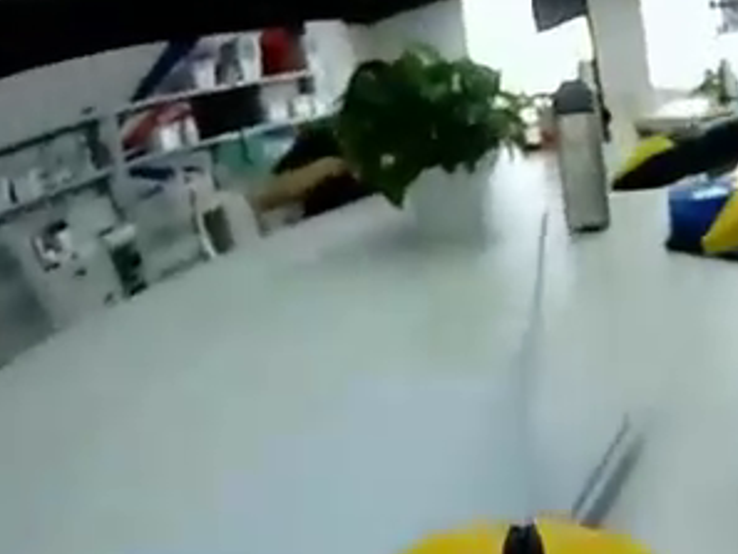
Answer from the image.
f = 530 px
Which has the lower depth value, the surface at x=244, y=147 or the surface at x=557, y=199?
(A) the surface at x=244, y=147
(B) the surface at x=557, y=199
B
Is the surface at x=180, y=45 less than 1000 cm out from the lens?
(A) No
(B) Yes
B
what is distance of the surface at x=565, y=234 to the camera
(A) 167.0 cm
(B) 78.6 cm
B
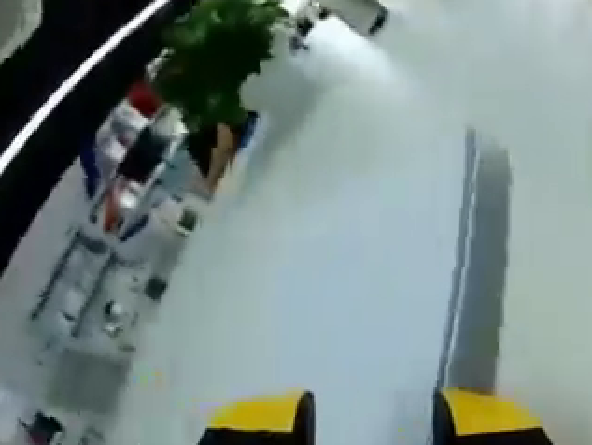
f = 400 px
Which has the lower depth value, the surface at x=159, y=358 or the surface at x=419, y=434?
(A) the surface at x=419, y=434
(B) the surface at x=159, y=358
A
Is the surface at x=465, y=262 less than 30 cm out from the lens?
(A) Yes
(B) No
A
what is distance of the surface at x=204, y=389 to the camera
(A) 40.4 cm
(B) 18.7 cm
A
